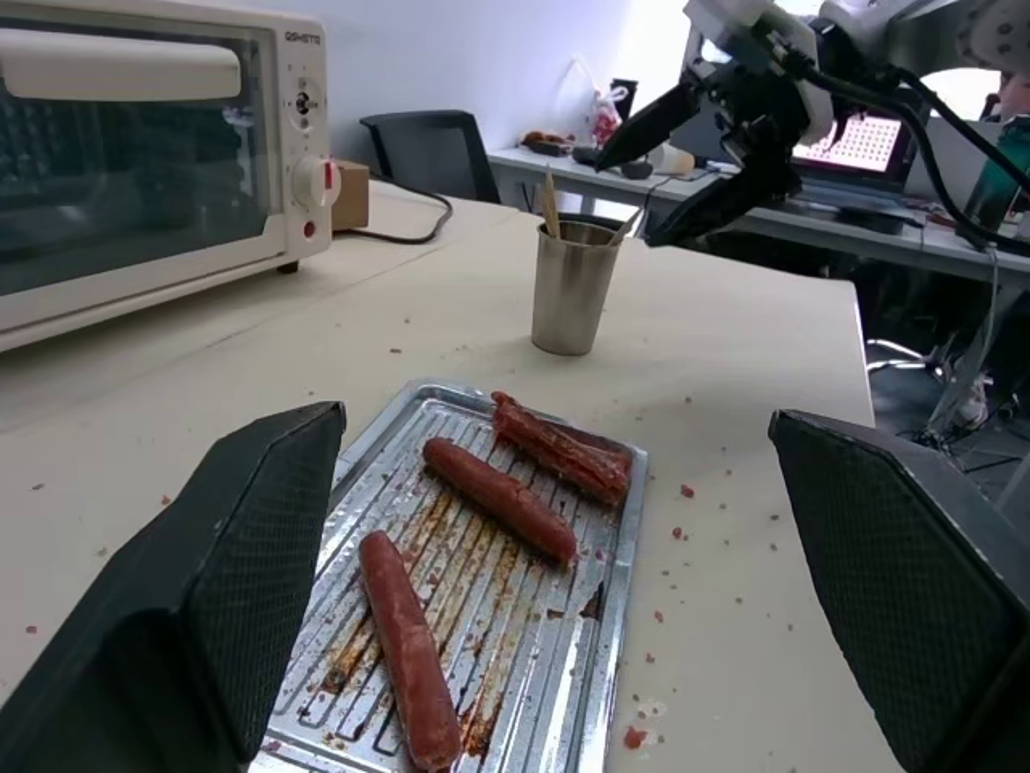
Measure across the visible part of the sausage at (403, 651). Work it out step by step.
True size ≈ 1.7 cm
Endpoints: (384, 657), (434, 643)
Size in pixels = sqrt((434 - 384)^2 + (657 - 643)^2) = 52 px
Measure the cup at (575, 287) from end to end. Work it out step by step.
True size ≈ 9.7 cm
Endpoints: (571, 355), (580, 222)
Size in pixels = sqrt((580 - 571)^2 + (355 - 222)^2) = 133 px
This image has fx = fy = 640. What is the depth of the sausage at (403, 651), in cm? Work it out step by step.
Depth = focal length * true size / size in pixels = 640 * 1.7 / 52 = 20.9 cm
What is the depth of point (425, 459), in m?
0.32
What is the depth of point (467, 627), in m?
0.23
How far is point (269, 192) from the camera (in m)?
0.48
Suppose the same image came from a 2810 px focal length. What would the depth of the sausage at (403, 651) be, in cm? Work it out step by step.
Depth = focal length * true size / size in pixels = 2810 * 1.7 / 52 = 91.9 cm
